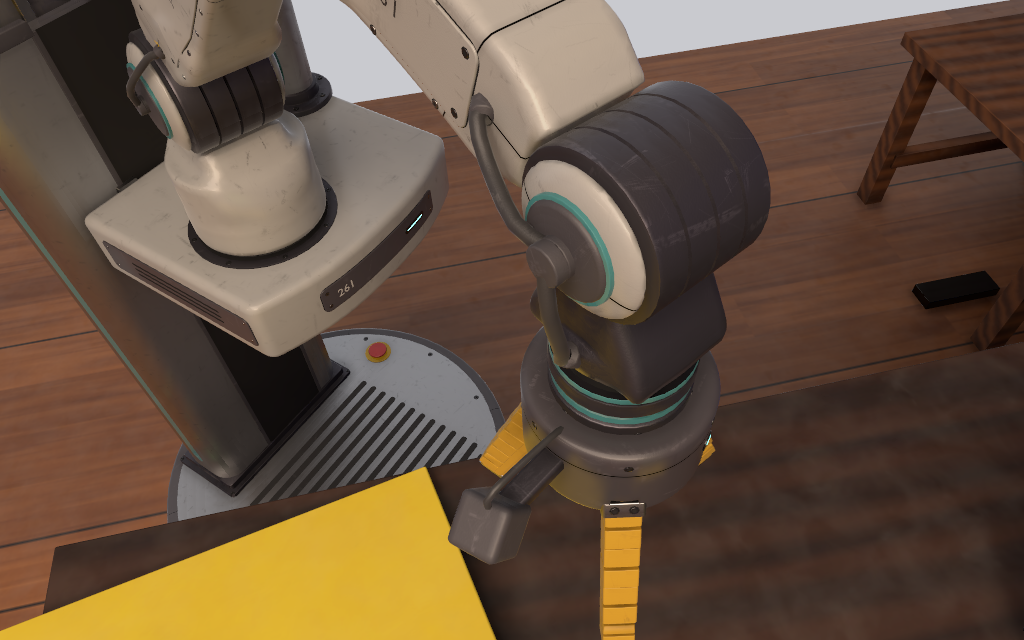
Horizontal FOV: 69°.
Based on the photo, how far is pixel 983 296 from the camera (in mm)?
1714

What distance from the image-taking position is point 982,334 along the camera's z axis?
1.606 m

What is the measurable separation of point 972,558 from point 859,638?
124 millimetres

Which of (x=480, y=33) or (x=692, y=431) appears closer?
(x=480, y=33)

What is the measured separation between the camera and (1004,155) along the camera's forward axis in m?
2.037

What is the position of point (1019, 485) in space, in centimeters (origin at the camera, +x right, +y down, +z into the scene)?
(43.7, 14.3, 63.6)

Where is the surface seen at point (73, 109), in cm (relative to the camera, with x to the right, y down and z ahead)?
(-43.1, -20.7, 72.7)

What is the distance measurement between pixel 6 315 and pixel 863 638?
1.958 metres

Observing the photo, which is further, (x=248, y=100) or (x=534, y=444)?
(x=248, y=100)

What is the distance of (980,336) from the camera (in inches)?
63.52

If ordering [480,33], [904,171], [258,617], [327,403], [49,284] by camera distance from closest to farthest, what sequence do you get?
[480,33] < [258,617] < [327,403] < [49,284] < [904,171]

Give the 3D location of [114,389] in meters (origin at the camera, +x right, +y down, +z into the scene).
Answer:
(-0.886, 0.155, 1.646)

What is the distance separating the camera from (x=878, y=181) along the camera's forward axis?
73.74 inches

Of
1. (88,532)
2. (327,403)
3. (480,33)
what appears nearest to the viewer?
(480,33)

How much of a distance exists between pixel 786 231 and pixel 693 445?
171.6cm

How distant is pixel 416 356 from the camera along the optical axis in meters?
1.364

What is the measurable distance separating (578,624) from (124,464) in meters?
1.276

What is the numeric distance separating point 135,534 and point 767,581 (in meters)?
0.532

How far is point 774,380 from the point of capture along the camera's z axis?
159.7 cm

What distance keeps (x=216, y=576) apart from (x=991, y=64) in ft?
5.639

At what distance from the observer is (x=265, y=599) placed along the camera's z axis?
576 millimetres

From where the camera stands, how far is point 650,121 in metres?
0.226

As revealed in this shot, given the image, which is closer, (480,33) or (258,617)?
(480,33)
